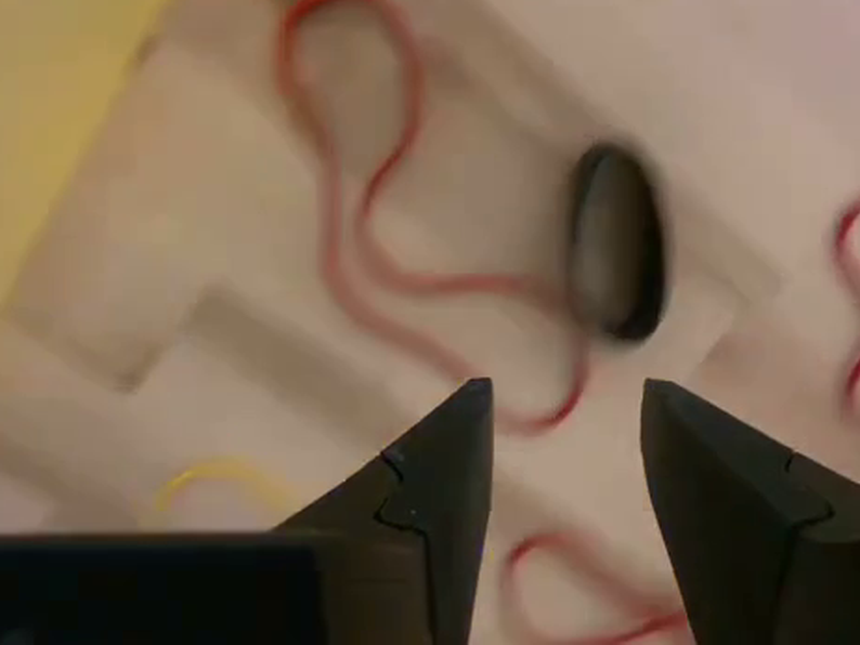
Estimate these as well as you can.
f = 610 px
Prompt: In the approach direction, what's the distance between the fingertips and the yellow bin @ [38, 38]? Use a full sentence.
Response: To be level with the yellow bin @ [38, 38], the gripper must still advance 6.8cm.

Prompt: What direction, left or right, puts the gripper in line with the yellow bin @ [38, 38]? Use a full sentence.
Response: Horizontally, the yellow bin @ [38, 38] is offset from the gripper to the left.

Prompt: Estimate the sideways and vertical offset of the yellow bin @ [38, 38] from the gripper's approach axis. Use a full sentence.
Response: To line the gripper up with the yellow bin @ [38, 38] in its own frame, it should move 13.2cm left and 6.7cm up.

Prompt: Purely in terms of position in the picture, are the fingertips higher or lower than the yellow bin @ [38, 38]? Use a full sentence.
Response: In the picture, the fingertips appear lower than the yellow bin @ [38, 38].

